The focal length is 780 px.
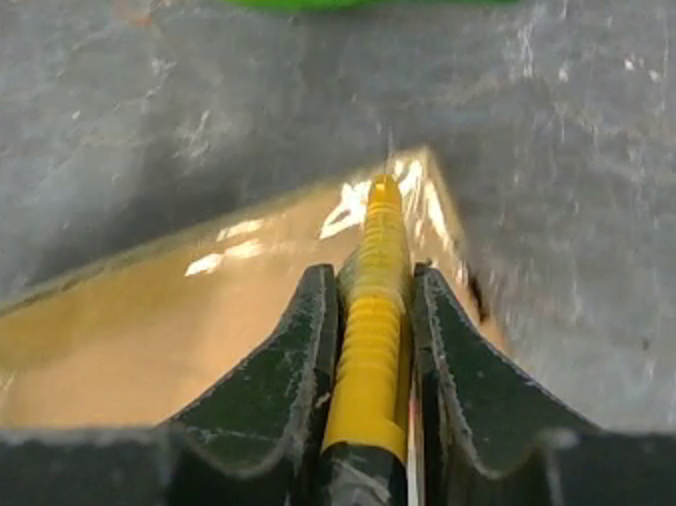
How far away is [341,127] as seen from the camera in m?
0.304

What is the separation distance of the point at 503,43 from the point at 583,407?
0.480 ft

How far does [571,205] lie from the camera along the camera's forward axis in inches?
11.77

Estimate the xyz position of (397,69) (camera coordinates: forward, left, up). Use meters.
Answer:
(0.299, -0.023, 0.072)

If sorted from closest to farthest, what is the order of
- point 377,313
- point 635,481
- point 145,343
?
point 635,481 → point 377,313 → point 145,343

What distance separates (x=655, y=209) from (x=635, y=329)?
0.048m

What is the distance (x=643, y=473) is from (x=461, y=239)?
0.273 m

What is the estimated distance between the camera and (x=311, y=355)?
0.102 metres

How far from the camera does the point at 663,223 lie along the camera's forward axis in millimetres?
296

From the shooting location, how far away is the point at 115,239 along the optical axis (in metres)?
0.318

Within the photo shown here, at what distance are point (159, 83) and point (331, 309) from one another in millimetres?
212

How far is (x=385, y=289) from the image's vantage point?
0.421 ft

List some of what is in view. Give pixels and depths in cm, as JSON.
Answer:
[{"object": "yellow ribbed cutter", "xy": [373, 331], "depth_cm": 11.5}, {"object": "box", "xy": [153, 321], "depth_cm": 26.9}]

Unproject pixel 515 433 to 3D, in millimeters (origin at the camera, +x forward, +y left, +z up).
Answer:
(76, -17, -17)

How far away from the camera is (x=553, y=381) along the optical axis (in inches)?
12.13

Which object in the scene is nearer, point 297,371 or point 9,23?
point 297,371

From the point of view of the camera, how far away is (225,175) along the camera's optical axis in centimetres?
31.0

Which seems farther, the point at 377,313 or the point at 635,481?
the point at 377,313
